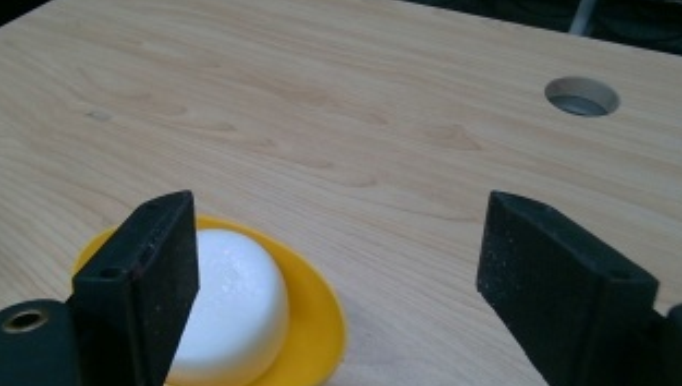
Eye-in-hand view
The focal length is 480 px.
Operator: How far is the spot seen at (319,323) from where the picture was taken? Round it. Answer in a sentence.
Robot: From where the picture was taken, the spot seen at (319,323) is about 19 centimeters away.
Operator: How far is the spot at pixel (425,380) from where the picture was taken? Round it. Answer in a sentence.
Robot: The spot at pixel (425,380) lies at roughly 22 centimeters from the camera.
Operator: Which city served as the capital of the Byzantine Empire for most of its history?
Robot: Constantinople served as the capital of the Byzantine Empire for most of its history.
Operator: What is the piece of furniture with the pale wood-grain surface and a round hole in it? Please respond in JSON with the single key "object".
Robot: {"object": "table"}
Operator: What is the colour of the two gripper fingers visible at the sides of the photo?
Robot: Black
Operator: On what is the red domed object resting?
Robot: The dome is white; a yellow dish.
Operator: Is the spot at pixel (378,365) set back farther from the camera than the spot at pixel (110,297)?
Robot: yes
